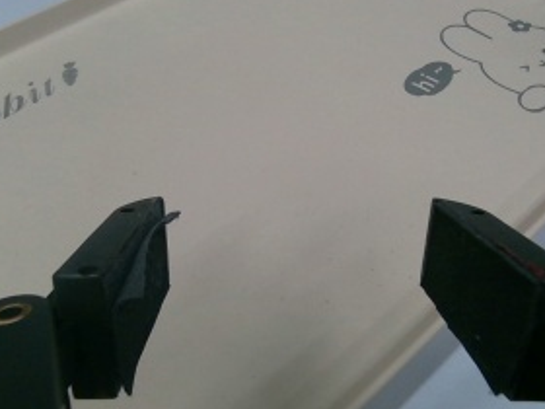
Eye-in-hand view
<question>At what distance from the camera does the surface at (491, 386) appear, in centimetres?</question>
<answer>8.1 centimetres.</answer>
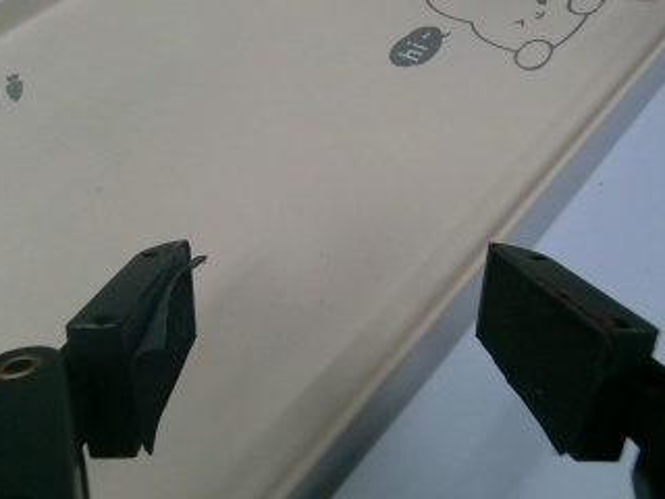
<question>At what distance from the camera does the surface at (17, 258) appear, in centimetres?</question>
<answer>15.9 centimetres.</answer>
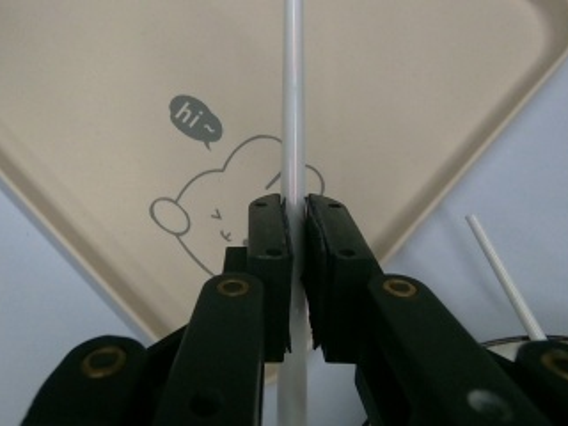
<question>At what distance from the camera does the surface at (506, 82) appear, in centimetres?</question>
<answer>20.6 centimetres.</answer>
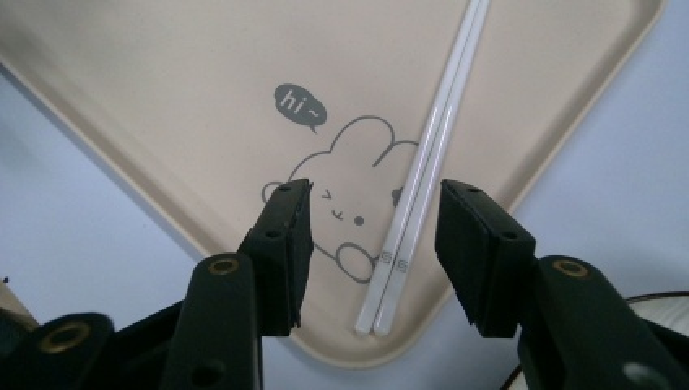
<question>At what distance from the camera does the surface at (95, 192) appear, in centimetres?</question>
<answer>17.9 centimetres.</answer>
